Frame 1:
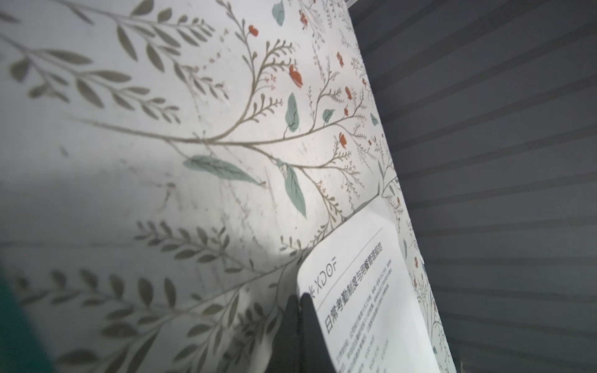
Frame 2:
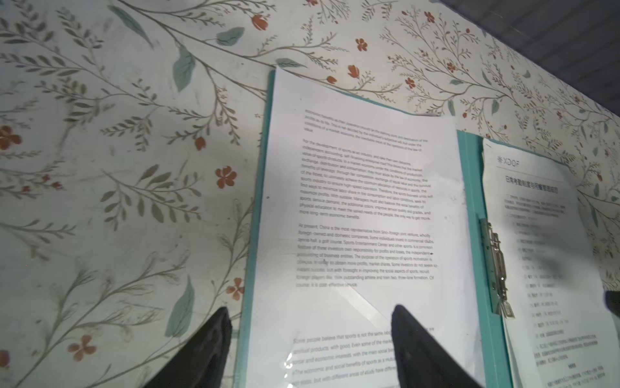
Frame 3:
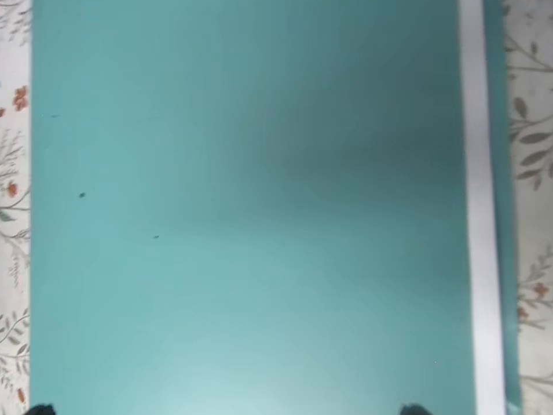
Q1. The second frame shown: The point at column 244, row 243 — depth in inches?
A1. The depth is 6.6 in.

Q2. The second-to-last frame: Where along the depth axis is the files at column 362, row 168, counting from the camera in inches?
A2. It's roughly 8.5 in from the lens.

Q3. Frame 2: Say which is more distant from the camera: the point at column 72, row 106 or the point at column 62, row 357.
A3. The point at column 72, row 106 is further away.

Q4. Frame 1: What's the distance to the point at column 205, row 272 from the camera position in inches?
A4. Roughly 3.3 in.

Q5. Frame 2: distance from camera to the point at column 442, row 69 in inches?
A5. I'd estimate 11.7 in.

